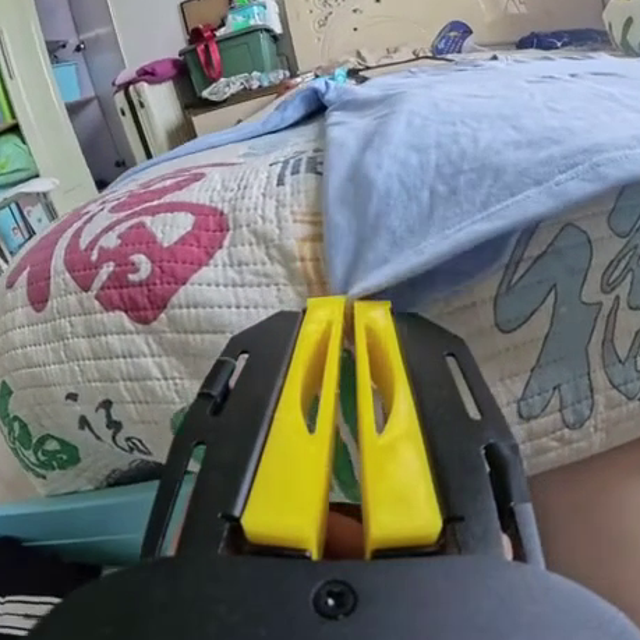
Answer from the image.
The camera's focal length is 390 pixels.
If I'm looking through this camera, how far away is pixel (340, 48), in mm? It's about 3246 mm away.
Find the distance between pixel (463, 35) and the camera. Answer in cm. Looks like 296.6 cm.
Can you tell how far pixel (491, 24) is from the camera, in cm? Depth: 294.5 cm.
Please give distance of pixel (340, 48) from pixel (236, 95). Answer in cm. 122.2 cm or so.
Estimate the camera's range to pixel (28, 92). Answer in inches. 104.4 in.
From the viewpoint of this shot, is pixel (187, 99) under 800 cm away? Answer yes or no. Yes.
